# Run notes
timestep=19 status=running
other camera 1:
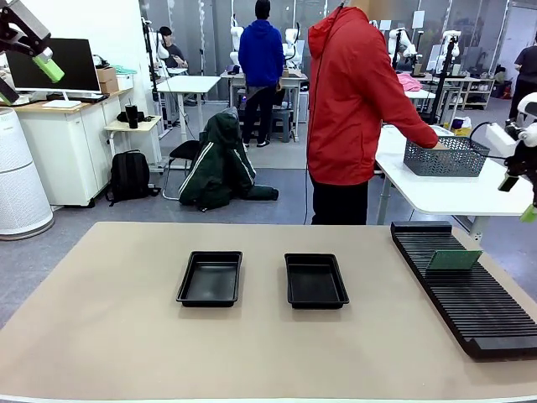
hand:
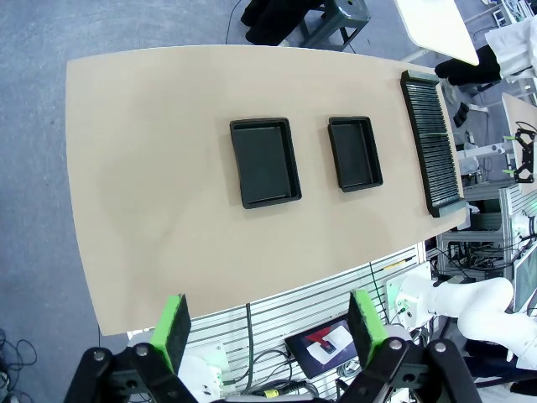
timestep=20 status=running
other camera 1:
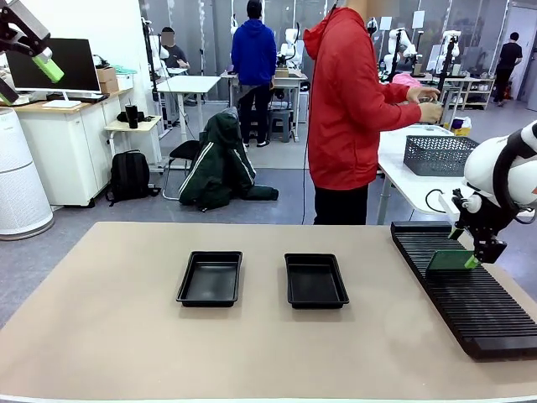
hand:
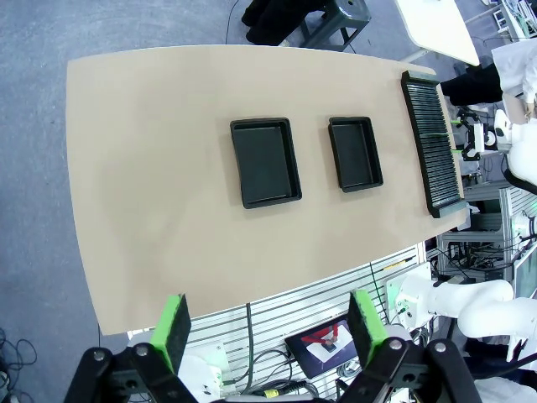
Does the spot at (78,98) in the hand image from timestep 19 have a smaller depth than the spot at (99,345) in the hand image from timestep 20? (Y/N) Y
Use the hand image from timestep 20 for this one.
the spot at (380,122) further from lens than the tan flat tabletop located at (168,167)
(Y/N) Y
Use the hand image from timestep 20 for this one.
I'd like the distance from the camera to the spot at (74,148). 20.2 in
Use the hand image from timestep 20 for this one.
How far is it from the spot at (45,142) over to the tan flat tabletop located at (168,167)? 42.7 in
